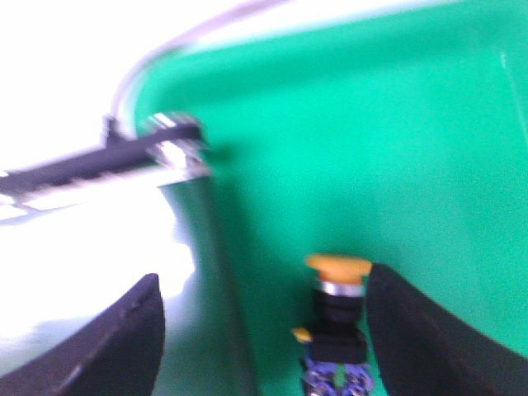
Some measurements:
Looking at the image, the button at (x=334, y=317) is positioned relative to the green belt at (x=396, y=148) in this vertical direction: down.
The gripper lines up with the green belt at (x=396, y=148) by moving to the right.
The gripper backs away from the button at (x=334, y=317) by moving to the left.
